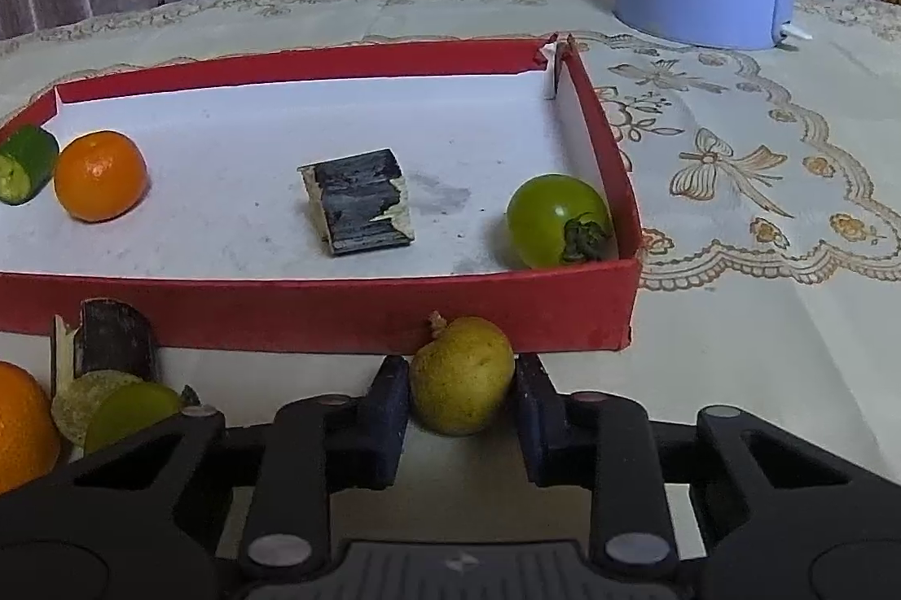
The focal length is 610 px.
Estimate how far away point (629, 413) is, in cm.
9.0
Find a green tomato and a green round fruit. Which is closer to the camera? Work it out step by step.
Green tomato: pixel (560, 221), depth: about 19.2 cm
Green round fruit: pixel (128, 413), depth: about 12.4 cm
Comparison: 12.4 < 19.2
Answer: green round fruit
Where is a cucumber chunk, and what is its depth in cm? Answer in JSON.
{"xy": [24, 164], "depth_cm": 25.3}
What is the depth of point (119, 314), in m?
0.16
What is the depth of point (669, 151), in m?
0.28
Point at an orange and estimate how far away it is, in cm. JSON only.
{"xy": [101, 177], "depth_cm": 22.8}
